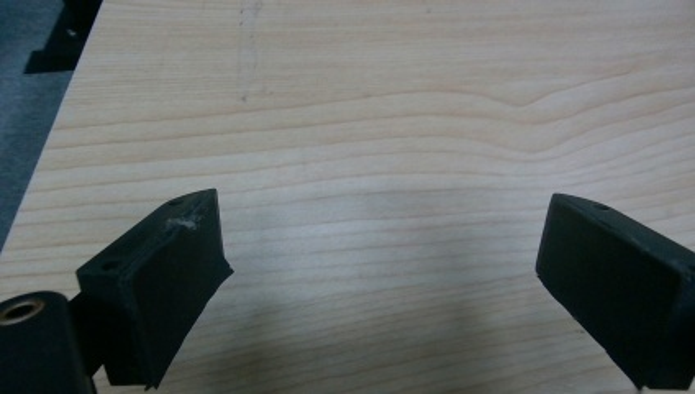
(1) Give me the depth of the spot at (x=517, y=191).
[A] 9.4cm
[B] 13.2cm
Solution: [B]
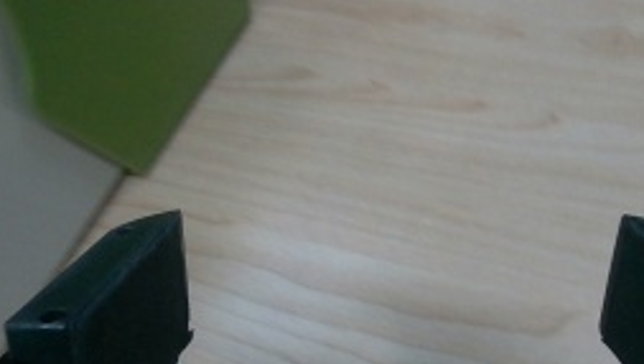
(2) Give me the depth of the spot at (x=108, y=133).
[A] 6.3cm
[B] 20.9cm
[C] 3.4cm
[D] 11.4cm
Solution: [B]
